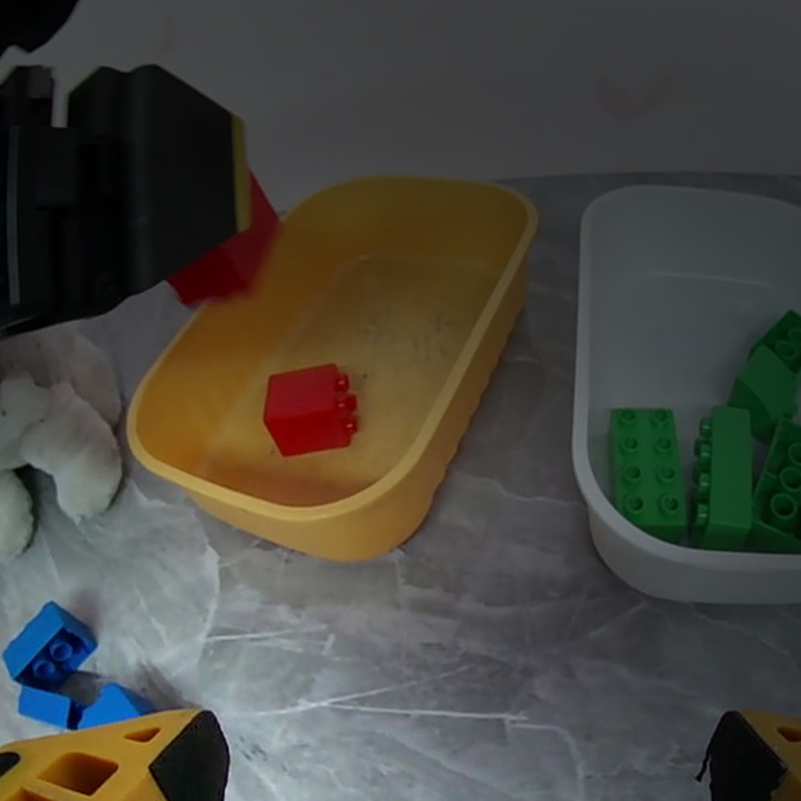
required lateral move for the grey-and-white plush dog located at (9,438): left
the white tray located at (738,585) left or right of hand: right
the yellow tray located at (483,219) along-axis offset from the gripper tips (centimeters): 33
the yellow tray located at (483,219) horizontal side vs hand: right
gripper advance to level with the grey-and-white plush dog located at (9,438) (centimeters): 18
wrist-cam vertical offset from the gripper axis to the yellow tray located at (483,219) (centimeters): 4 up
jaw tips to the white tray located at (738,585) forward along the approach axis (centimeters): 11
